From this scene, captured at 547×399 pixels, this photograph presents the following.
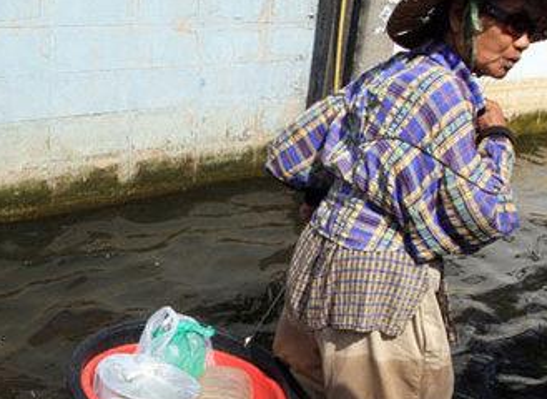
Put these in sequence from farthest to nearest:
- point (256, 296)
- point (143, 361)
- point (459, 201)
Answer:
point (256, 296)
point (143, 361)
point (459, 201)

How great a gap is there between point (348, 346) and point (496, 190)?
71cm

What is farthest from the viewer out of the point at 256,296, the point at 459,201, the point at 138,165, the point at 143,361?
the point at 138,165

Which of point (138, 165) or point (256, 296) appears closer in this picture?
point (256, 296)

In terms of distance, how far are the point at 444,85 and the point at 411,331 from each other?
2.69ft

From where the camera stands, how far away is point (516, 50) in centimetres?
245

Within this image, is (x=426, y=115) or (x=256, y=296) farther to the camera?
(x=256, y=296)

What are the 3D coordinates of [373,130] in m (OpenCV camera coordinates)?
(0.31, -0.21, 2.36)

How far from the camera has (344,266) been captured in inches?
96.0

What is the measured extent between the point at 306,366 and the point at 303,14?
4518 millimetres

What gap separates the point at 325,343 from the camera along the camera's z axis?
257 cm

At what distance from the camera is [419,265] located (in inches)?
96.1

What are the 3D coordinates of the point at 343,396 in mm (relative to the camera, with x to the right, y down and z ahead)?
(244, 693, 2559)

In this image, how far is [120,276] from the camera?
470 centimetres

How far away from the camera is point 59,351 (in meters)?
3.78

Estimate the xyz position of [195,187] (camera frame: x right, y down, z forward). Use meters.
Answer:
(-0.70, -0.11, 6.47)

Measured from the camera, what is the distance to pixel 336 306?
2.47 m

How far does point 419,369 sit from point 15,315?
252 centimetres

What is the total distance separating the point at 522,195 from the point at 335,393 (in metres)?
5.46

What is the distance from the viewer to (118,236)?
17.4ft

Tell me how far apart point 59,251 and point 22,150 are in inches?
33.8

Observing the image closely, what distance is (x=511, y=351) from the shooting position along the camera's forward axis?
14.5 feet

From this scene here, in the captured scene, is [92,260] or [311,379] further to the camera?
[92,260]
